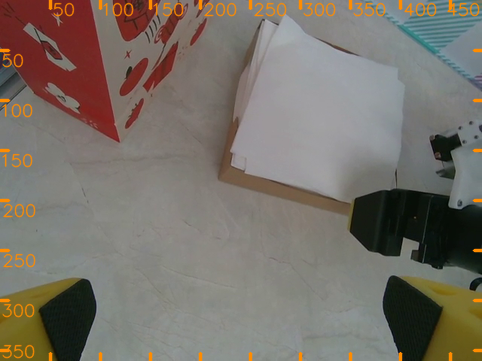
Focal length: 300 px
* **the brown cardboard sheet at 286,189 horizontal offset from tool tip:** 5.7 centimeters to the right.
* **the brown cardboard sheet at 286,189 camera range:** 34.0 centimeters.
